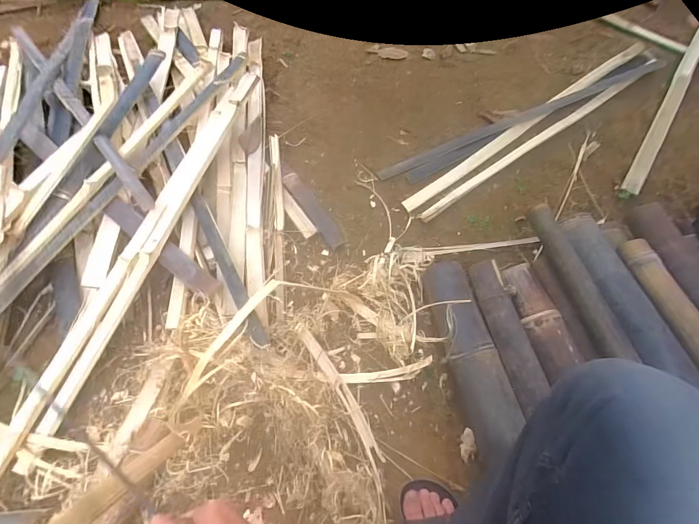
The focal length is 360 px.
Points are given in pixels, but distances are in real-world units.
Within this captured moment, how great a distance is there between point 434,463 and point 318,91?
96.3cm

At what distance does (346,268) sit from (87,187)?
0.581 m

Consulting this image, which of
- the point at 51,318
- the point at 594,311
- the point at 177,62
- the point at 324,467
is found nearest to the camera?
the point at 324,467

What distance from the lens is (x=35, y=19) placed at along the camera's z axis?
1174mm

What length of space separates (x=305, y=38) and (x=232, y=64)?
28.1cm

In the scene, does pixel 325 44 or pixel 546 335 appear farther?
pixel 325 44

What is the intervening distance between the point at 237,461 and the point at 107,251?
49.5 cm

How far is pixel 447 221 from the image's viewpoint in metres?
0.870

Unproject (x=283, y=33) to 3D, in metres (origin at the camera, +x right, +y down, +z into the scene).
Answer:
(-0.206, -0.714, 1.128)

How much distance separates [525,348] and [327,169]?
615 mm

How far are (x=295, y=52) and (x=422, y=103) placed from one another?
42.6 centimetres

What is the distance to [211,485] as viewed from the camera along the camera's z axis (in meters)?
0.615

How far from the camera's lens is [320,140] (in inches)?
37.82

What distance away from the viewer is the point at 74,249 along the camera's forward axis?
78.6cm

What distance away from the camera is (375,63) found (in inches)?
43.27

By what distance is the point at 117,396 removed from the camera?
679 mm

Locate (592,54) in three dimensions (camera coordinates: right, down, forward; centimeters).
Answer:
(75.1, -64.0, 111.7)

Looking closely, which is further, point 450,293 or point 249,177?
point 249,177

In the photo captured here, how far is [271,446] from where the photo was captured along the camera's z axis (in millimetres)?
644

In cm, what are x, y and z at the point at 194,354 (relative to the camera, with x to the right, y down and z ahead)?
(-28.7, 17.1, 66.9)

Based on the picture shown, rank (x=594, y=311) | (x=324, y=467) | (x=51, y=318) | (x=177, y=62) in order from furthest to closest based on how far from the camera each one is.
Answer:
1. (x=177, y=62)
2. (x=51, y=318)
3. (x=594, y=311)
4. (x=324, y=467)

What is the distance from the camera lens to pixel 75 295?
2.439 ft

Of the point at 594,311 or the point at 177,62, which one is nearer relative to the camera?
the point at 594,311
